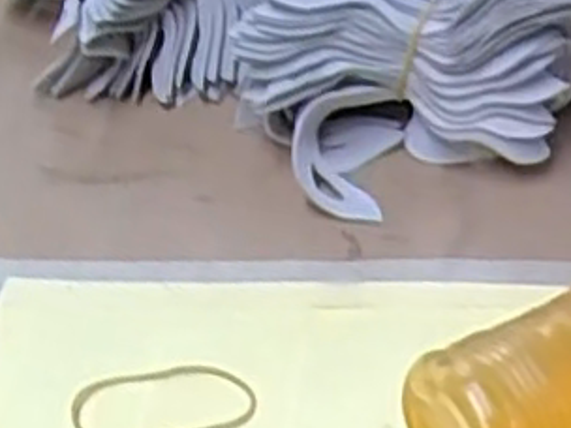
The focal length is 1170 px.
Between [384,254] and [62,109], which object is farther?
[62,109]

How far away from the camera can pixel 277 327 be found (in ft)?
1.345

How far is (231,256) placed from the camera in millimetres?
438

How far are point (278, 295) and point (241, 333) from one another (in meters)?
0.022

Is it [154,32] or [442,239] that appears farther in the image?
[154,32]

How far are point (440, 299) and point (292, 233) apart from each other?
0.065m

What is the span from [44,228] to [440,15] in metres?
0.173

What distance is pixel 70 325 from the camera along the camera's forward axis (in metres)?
0.417

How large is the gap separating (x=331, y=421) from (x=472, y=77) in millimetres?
145

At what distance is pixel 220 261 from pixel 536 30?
14.4 centimetres

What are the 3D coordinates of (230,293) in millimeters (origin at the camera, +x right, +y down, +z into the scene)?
(-20, 29, 426)

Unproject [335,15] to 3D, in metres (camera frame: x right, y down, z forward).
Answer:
(0.019, -0.076, 0.449)

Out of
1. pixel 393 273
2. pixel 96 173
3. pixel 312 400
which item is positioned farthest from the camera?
pixel 96 173

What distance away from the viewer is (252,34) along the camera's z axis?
456 millimetres

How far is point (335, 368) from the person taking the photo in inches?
15.42

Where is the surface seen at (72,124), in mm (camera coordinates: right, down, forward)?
(-91, -38, 501)

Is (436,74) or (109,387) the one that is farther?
(436,74)

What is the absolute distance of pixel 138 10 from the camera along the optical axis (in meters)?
0.486

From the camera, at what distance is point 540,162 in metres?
0.451

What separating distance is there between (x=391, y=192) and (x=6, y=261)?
14.8cm

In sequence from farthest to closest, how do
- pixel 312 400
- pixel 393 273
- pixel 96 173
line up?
pixel 96 173, pixel 393 273, pixel 312 400

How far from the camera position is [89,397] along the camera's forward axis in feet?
1.263

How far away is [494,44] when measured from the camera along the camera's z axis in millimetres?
431
